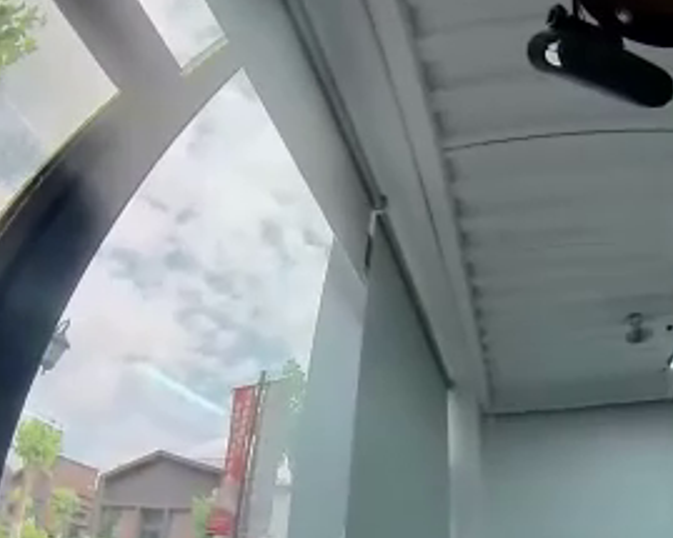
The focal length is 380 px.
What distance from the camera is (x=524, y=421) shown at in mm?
3320

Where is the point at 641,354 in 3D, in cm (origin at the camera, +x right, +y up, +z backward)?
(268.2, -57.2, -262.5)

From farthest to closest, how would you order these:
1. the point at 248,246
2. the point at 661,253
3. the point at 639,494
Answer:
the point at 639,494 > the point at 661,253 > the point at 248,246

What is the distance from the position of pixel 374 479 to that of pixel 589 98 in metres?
1.864

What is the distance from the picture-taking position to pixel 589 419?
9.915 ft

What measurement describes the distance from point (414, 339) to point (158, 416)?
5.373 ft

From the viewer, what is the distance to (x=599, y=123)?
157.7 cm

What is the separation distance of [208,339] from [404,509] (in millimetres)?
1151

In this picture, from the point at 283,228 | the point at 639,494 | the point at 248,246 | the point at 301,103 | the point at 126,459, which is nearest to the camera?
the point at 126,459

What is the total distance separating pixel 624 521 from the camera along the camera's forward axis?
2.192 meters

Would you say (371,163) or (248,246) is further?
(371,163)

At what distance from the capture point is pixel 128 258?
0.606 metres

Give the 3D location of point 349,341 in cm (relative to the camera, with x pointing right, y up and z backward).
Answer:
(3.7, -23.3, -123.8)

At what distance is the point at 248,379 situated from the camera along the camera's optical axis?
78.1cm

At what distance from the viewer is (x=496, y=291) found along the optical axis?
2.509 metres

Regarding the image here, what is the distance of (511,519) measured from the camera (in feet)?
8.807

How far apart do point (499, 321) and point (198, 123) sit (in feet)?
8.275

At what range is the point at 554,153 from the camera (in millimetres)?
1752

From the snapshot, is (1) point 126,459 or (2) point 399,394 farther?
(2) point 399,394

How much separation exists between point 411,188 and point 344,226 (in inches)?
19.62

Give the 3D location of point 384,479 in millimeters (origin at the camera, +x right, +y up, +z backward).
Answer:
(150, -743, -1199)

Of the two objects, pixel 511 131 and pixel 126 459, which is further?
pixel 511 131

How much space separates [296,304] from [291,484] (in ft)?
1.504
